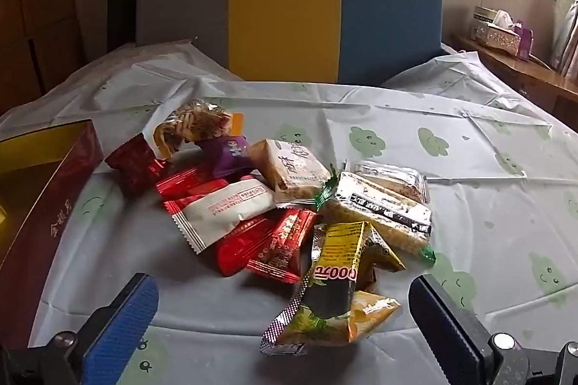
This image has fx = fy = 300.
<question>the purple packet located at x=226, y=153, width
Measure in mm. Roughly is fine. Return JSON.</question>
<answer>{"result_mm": 37}</answer>
